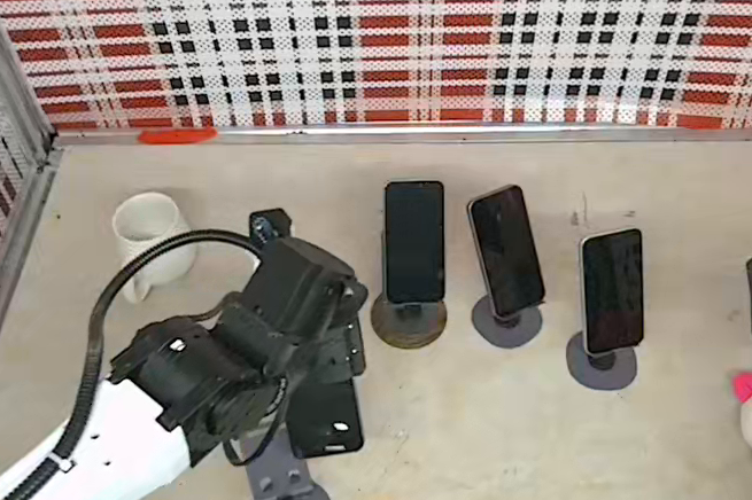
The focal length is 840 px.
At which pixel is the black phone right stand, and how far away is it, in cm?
(612, 317), 92.2 cm
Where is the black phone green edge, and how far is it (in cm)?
(416, 212), 94.8 cm
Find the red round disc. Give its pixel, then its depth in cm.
(153, 135), 123.6 cm
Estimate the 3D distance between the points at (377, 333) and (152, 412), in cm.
53.5
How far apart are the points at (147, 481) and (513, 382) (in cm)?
58.3
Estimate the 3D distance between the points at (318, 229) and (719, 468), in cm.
56.3
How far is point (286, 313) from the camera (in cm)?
56.5
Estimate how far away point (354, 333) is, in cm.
70.5
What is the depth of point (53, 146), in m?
1.261
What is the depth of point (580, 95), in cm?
125.8
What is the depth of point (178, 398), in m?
0.501
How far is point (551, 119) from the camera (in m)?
1.273
